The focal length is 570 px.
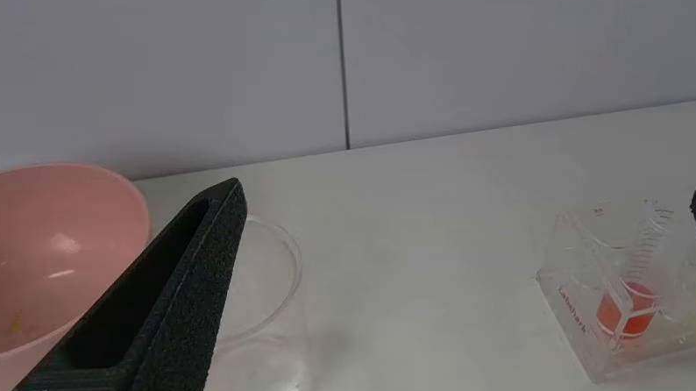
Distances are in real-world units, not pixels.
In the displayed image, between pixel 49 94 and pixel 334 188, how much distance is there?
212 mm

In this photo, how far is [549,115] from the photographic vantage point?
52.4 centimetres

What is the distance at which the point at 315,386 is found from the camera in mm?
346

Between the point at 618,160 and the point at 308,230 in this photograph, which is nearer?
the point at 308,230

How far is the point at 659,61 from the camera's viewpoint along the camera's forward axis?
0.505 meters

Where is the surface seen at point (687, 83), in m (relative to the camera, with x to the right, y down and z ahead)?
(0.339, -0.112, 0.528)

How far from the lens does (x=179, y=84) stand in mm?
441

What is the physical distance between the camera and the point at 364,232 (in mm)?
433

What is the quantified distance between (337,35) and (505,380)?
0.906ft

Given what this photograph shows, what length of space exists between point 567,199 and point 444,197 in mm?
101

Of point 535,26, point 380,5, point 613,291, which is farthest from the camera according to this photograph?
point 535,26

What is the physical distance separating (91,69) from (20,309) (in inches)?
6.58

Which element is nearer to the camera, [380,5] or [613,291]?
[613,291]

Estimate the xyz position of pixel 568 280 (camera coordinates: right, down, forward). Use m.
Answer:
(0.147, 0.056, 0.359)

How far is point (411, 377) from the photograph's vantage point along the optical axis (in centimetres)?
34.4

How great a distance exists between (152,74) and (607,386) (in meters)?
0.377

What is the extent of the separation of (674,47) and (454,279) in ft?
1.046

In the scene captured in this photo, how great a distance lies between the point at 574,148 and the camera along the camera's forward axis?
0.490 meters

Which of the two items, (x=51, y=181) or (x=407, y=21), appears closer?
(x=51, y=181)

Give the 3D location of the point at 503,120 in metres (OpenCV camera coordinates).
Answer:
(0.147, -0.070, 0.520)

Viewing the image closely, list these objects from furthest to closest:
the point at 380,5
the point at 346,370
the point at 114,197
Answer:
1. the point at 380,5
2. the point at 114,197
3. the point at 346,370

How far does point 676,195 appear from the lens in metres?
0.438

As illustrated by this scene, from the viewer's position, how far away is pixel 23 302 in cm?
39.3
